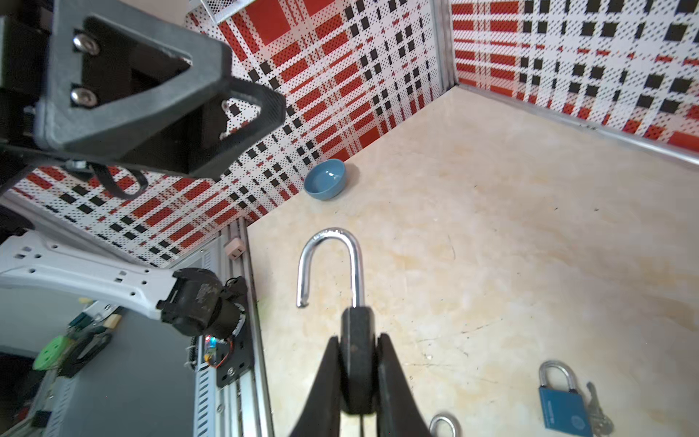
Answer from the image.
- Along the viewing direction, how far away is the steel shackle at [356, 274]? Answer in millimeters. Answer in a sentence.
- From the lens, the steel shackle at [356, 274] is about 92 mm away.
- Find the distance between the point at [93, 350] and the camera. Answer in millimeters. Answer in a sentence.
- The point at [93, 350] lies at roughly 583 mm from the camera.
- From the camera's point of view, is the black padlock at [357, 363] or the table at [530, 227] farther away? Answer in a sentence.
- Out of the table at [530, 227] and the black padlock at [357, 363], the one further from the camera is the table.
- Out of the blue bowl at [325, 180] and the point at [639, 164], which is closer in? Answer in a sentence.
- In this photo, of the blue bowl at [325, 180] and the point at [639, 164], the one closer to the camera is the point at [639, 164].
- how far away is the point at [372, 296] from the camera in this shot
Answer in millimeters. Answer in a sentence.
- The camera is separated from the point at [372, 296] by 421 mm.
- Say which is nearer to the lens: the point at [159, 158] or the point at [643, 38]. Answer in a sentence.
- Of the point at [643, 38] and the point at [159, 158], the one nearer the lens is the point at [159, 158].
